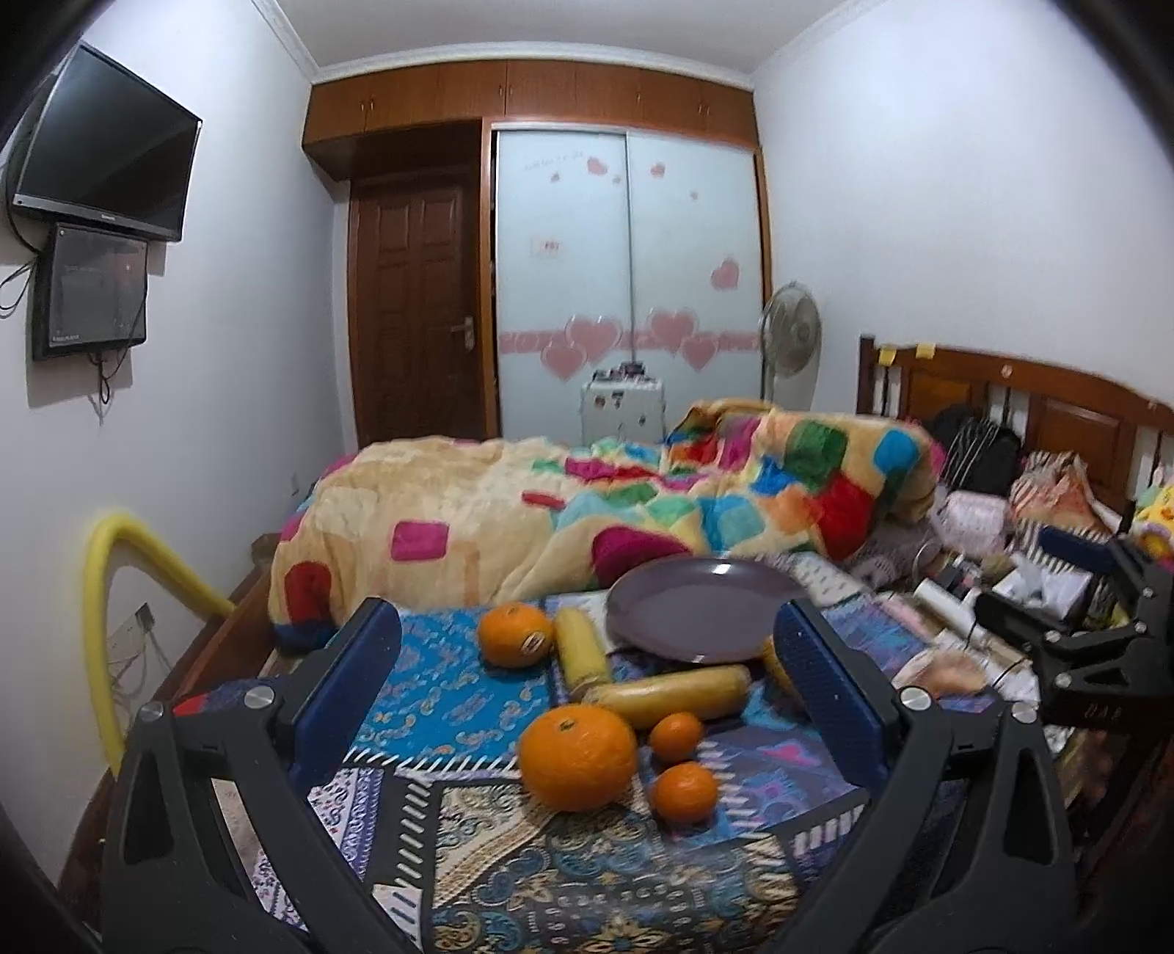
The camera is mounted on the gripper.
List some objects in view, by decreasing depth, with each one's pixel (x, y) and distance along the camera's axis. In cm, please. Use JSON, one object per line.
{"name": "white storage box", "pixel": [629, 409], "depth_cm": 192.5}
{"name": "colorful patchwork blanket", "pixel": [436, 522], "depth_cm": 69.9}
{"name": "dark round plate", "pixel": [687, 609], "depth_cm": 41.2}
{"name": "orange fruit", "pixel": [511, 635], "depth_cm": 33.5}
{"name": "orange fruit", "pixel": [676, 738], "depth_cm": 23.2}
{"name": "orange fruit", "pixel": [574, 757], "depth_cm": 19.7}
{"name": "orange fruit", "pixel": [686, 793], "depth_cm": 18.7}

